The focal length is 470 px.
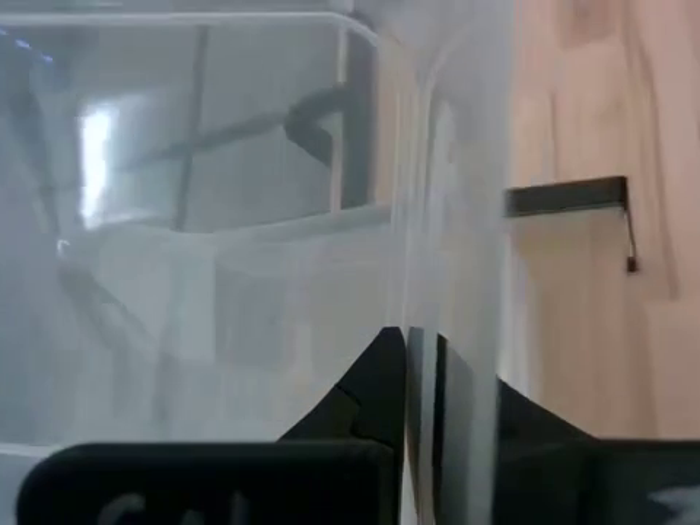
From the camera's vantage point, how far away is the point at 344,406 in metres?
0.068

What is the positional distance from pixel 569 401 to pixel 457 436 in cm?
17.0

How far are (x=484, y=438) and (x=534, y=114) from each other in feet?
1.290

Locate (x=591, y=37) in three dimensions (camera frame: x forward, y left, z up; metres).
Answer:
(0.384, -0.199, 0.186)

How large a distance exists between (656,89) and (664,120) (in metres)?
0.026

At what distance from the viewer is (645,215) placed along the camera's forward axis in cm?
33.6

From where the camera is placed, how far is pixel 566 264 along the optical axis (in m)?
0.219

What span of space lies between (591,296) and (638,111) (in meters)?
0.217

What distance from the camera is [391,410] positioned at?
2.66 inches

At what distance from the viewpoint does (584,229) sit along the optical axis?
0.214m

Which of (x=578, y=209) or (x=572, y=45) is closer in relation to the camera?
(x=578, y=209)

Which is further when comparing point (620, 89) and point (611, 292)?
point (620, 89)

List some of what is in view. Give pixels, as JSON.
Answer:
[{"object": "side wall", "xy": [422, 292]}]

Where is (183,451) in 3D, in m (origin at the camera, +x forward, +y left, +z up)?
(0.036, 0.013, -0.014)

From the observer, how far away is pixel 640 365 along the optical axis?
12.55 inches

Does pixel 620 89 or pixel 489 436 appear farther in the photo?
pixel 620 89

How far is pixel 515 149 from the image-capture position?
400 mm

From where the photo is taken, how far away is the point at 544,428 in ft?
0.199
